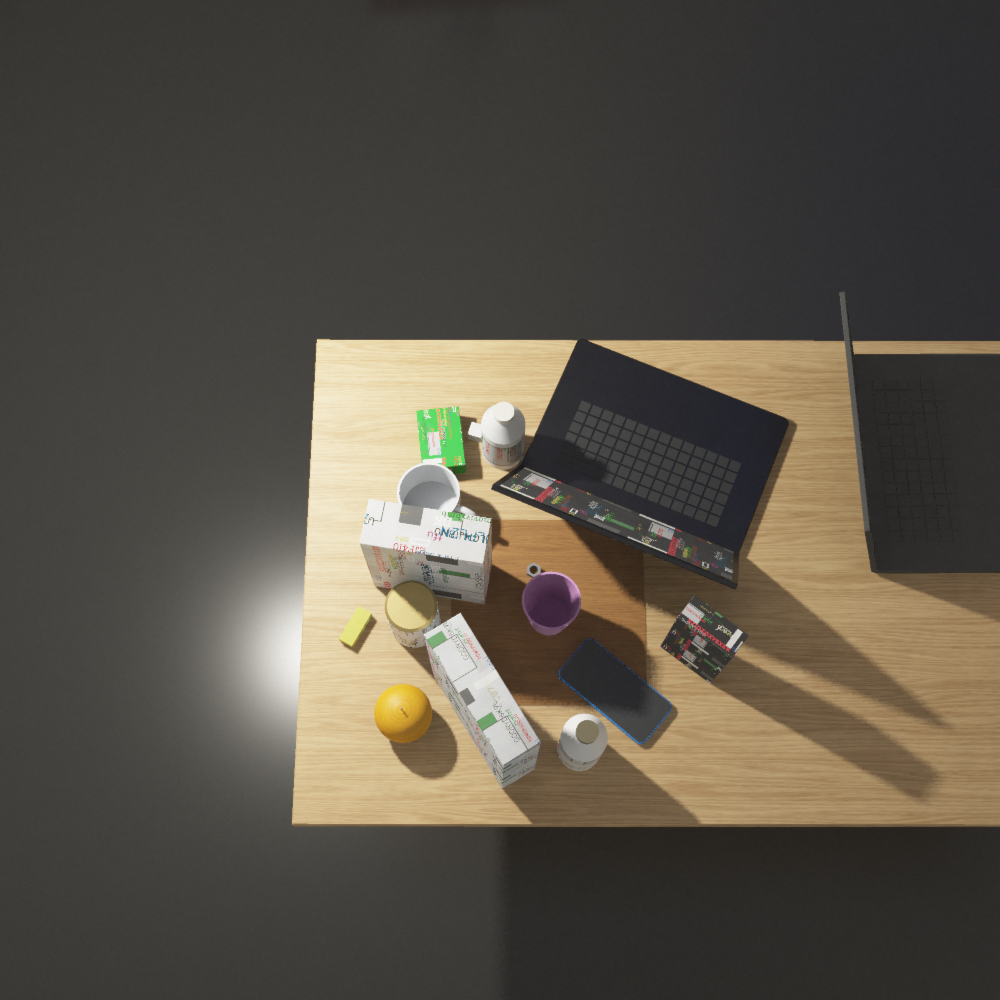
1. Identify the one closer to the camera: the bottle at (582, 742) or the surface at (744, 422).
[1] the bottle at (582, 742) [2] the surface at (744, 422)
[1]
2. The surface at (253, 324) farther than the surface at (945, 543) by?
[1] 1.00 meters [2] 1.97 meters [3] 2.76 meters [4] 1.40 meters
[1]
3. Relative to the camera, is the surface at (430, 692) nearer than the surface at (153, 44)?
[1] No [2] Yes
[2]
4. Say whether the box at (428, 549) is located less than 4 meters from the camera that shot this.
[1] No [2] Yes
[2]
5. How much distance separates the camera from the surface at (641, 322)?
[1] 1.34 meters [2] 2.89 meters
[2]
